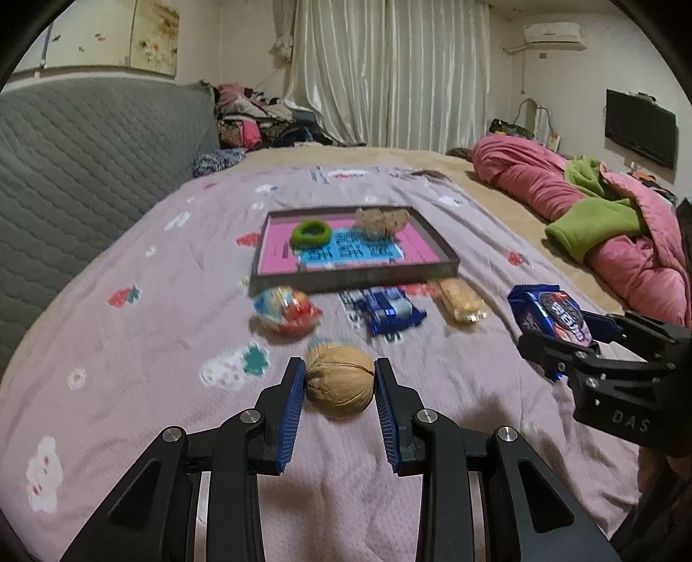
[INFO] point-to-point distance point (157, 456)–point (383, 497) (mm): 165
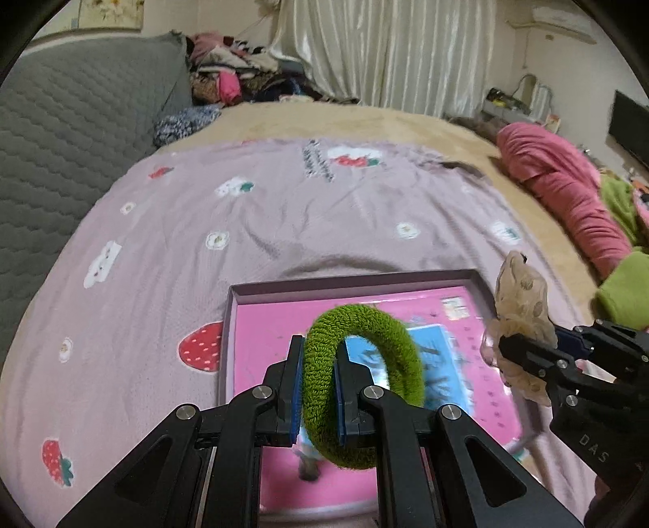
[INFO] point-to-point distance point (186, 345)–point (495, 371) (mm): 339
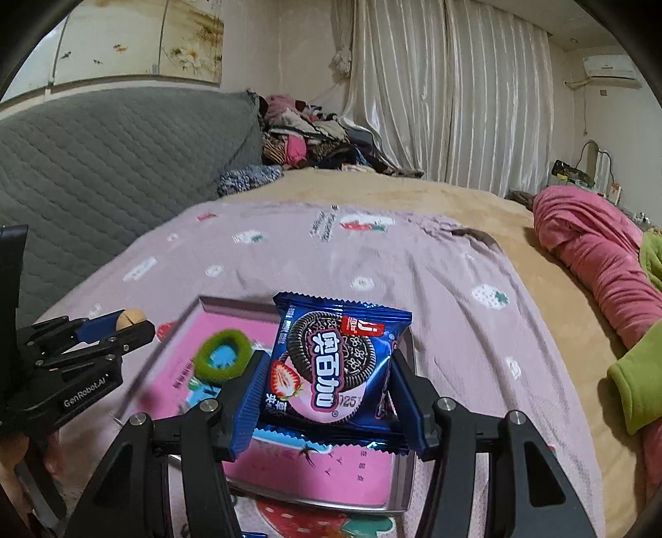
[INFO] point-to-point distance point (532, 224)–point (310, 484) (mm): 1136
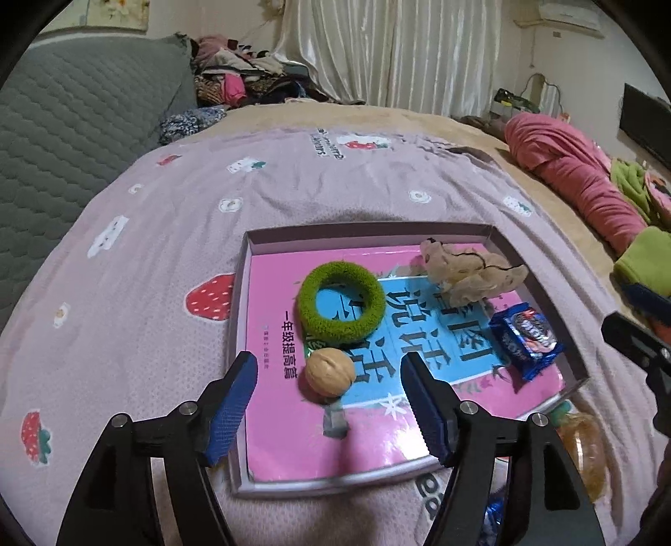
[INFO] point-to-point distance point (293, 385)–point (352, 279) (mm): 101
